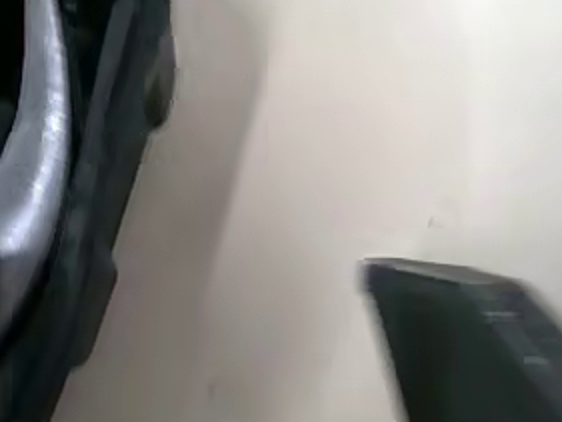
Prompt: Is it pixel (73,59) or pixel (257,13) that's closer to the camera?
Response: Pixel (73,59)

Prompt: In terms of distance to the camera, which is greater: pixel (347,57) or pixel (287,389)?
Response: Pixel (347,57)

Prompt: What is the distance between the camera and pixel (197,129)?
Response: About 5.4 inches

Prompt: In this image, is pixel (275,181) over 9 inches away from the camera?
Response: Nope

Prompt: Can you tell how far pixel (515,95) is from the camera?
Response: About 5.5 inches

